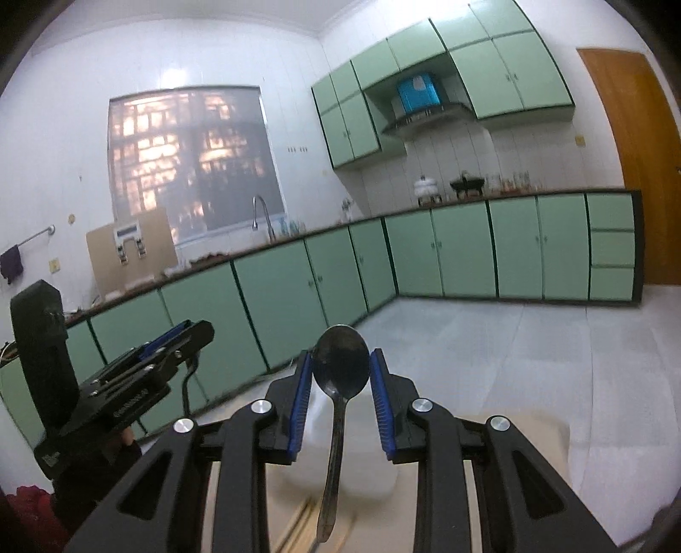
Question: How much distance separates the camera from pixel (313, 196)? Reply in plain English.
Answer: Looks like 2.38 meters.

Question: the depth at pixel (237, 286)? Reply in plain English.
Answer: 1.37 meters from the camera.

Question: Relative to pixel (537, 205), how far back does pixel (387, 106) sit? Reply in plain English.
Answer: 0.88 meters more distance.

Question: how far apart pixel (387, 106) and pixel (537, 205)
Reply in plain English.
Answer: ~1.77 meters

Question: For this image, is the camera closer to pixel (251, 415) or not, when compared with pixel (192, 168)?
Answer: yes

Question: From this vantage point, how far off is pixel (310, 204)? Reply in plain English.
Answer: Close to 2.35 meters.

